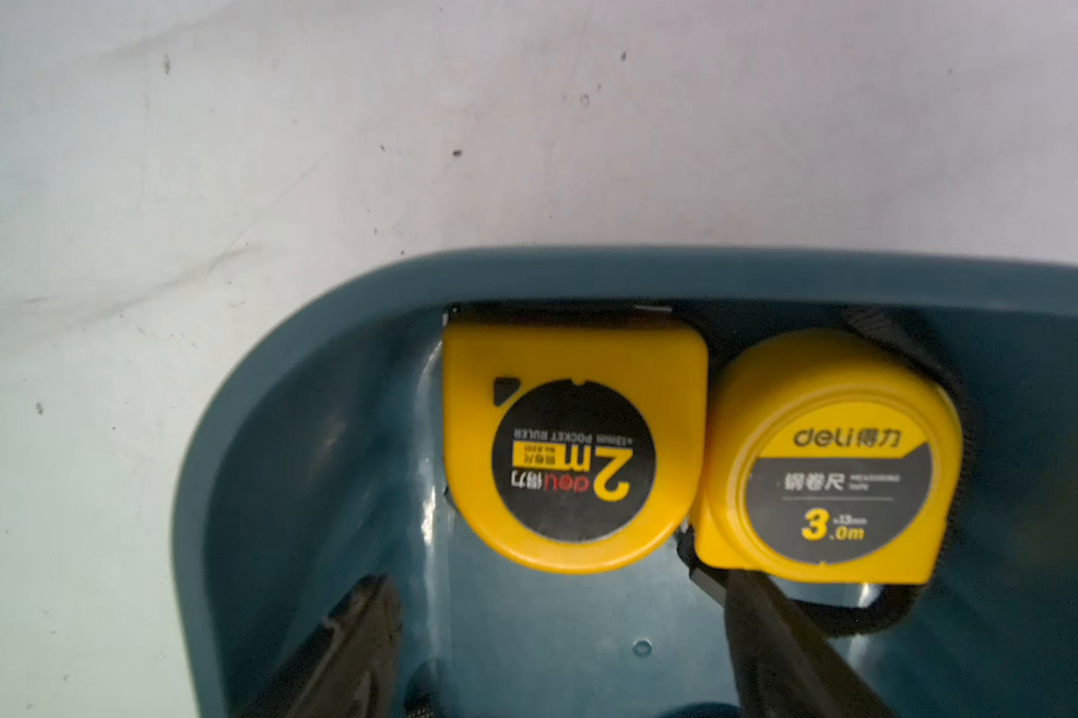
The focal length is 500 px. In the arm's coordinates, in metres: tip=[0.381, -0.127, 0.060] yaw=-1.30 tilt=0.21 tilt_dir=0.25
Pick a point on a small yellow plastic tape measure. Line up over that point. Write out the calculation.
Small yellow plastic tape measure: at (836, 433)
Where the gripper would land: (542, 538)
Offset right in the picture ≈ 0.061 m
Offset up in the picture ≈ 0.024 m
Picture right, in the arm's axes = (cos(yaw), sin(yaw)) = (cos(-1.30), sin(-1.30)) = (0.267, -0.964)
Picture up, in the arm's axes = (-sin(yaw), cos(yaw)) = (0.964, 0.267)
Move = offset right × picture right + offset up × picture up = 0.061 × (0.267, -0.964) + 0.024 × (0.964, 0.267) = (0.039, -0.052) m
New position = tip + move = (0.381, -0.127) + (0.039, -0.052) = (0.420, -0.179) m
Length of the move = √(0.039² + (-0.052)²) = 0.065 m
Already lined up (within 0.02 m)? 0.065 ≥ 0.02, so no
